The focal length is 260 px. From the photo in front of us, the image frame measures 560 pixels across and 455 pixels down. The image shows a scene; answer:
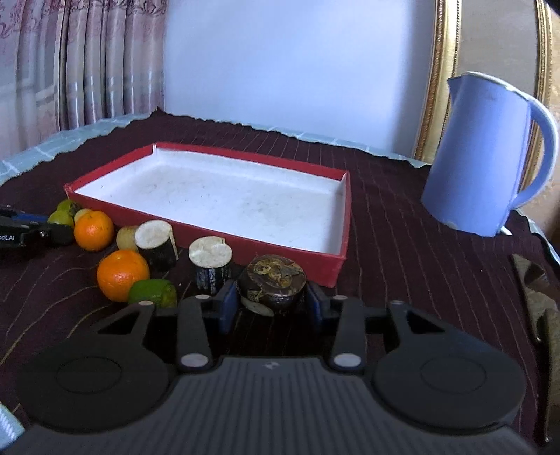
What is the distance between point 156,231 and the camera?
0.648ft

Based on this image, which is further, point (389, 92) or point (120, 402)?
point (389, 92)

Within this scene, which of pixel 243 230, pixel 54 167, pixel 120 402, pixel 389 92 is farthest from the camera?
pixel 389 92

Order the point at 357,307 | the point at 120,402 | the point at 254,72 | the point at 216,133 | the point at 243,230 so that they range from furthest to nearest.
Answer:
the point at 254,72 > the point at 216,133 > the point at 243,230 > the point at 357,307 > the point at 120,402

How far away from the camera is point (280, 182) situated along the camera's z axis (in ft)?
1.19

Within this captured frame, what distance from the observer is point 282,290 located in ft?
0.42

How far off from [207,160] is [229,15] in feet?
2.90

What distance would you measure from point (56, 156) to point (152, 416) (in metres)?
0.63

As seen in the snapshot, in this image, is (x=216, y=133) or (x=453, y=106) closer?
(x=453, y=106)

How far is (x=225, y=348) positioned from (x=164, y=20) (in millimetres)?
1474

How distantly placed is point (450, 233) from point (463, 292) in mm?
113

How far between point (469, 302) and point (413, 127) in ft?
2.39

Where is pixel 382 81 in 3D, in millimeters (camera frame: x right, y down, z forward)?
(362, -466, 712)

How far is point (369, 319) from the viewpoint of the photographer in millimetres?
85

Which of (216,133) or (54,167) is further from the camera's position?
(216,133)

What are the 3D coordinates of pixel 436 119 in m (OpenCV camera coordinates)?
(0.467, -0.293, 0.592)

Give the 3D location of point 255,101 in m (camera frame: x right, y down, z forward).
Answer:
(-0.069, -0.488, 0.967)

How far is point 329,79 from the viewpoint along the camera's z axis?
797 millimetres

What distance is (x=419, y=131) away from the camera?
65.1cm

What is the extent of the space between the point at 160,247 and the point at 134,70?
1267 millimetres

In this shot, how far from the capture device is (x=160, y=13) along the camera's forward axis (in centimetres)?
92.6

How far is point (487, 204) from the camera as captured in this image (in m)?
0.27

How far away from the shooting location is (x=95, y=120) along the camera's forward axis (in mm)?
852
